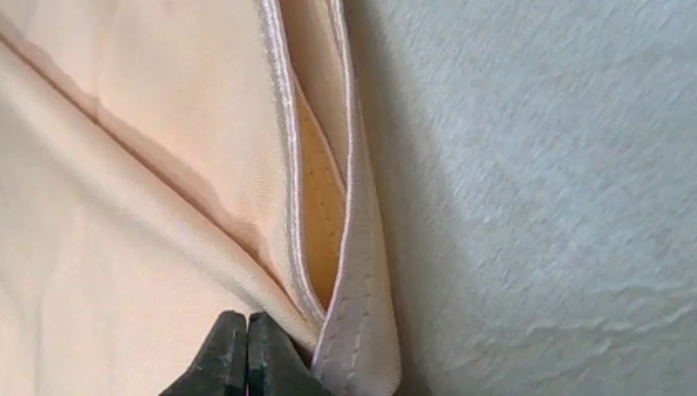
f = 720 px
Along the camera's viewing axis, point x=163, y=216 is 168 millimeters out.
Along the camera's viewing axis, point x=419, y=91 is 120 millimeters out.
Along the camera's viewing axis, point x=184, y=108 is 167 millimeters out.
